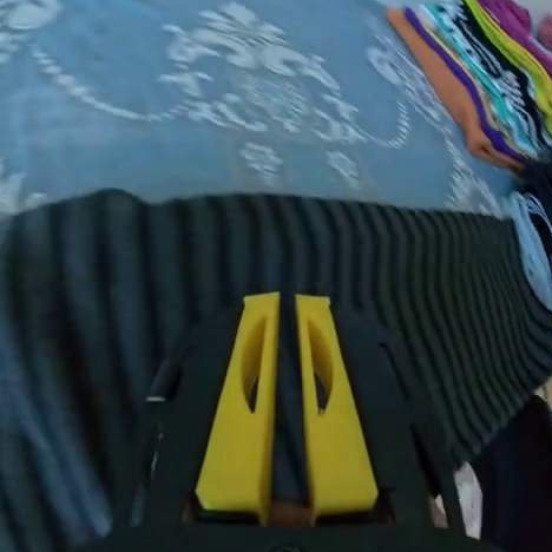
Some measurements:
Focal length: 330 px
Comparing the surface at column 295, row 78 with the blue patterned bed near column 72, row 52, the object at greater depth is the surface at column 295, row 78.
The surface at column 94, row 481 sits 19.3 cm from the camera.
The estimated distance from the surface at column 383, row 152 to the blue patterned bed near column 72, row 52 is 48.8 cm.
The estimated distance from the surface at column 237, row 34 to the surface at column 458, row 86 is 56.4 cm.
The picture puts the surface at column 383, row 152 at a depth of 52.8 cm.
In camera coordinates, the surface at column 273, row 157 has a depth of 41.1 cm.
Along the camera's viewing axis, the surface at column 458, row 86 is 68.6 cm out.
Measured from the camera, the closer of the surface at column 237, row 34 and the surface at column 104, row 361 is the surface at column 104, row 361.
